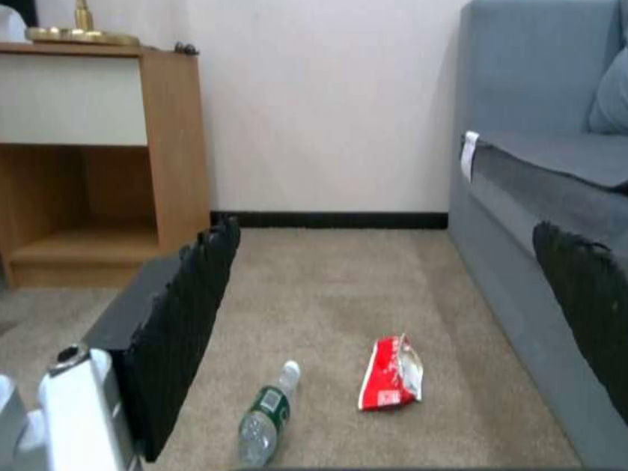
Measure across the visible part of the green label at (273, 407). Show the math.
Actual size ≈ 5.1 cm
Edges: (258, 395), (287, 418)
Apparent size = √((287 − 258)² + (418 − 395)²) = 37 px
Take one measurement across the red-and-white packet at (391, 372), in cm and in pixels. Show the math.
Actual size ≈ 10.8 cm
Edges: (365, 372), (423, 372)
Apparent size = 423 − 365 = 58 px
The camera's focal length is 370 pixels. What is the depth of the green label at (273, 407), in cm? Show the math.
Depth = focal length × actual size ÷ apparent size = 370 × 5.1 ÷ 37 = 51.0 cm
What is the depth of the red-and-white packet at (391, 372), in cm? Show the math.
Depth = focal length × actual size ÷ apparent size = 370 × 10.8 ÷ 58 = 68.9 cm
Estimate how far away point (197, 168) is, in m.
1.116
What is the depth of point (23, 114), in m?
0.816
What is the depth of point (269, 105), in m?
1.234
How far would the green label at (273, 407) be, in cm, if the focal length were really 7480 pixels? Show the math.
Depth = focal length × actual size ÷ apparent size = 7480 × 5.1 ÷ 37 = 1031.0 cm
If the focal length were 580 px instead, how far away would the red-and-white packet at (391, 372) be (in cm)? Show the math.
Depth = focal length × actual size ÷ apparent size = 580 × 10.8 ÷ 58 = 108.0 cm
